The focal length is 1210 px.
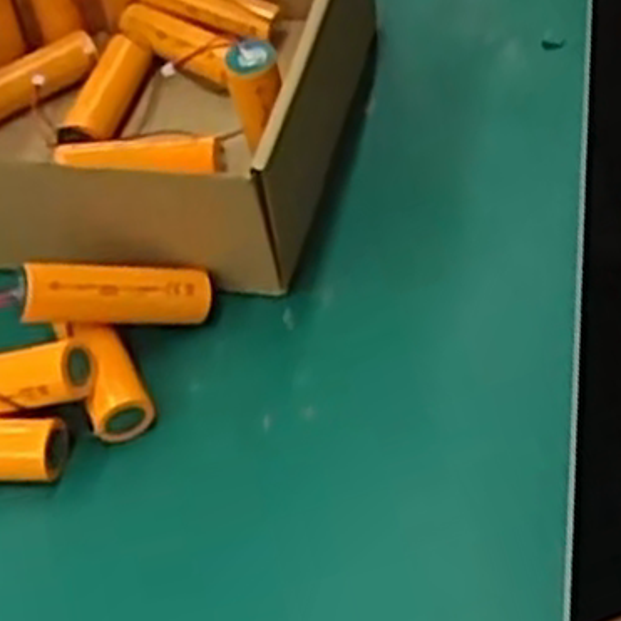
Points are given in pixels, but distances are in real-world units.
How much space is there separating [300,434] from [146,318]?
7.6cm

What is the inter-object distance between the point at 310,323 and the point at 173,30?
0.636ft

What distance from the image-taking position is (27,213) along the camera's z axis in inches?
19.38

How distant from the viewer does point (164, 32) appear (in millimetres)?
594

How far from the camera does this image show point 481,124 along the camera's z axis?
1.786ft

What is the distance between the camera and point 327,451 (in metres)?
0.460

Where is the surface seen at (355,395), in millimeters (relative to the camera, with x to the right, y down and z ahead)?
(17, 31, 461)

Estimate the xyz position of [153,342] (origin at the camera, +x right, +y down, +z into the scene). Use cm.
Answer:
(-6.0, 1.1, 48.7)

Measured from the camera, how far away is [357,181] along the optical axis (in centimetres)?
53.3

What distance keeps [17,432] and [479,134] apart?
0.754ft

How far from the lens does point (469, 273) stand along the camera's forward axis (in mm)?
481

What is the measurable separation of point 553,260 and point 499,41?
0.506ft

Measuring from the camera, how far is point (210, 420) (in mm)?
465

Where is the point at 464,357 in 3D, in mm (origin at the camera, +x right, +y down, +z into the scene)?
(59, 18, 466)

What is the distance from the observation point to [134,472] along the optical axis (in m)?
0.459

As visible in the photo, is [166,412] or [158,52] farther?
[158,52]

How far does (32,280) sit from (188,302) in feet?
0.195

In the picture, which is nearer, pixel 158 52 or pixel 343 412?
pixel 343 412

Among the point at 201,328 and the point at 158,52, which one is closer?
the point at 201,328

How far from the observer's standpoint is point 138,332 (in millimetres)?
486

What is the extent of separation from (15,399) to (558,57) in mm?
294
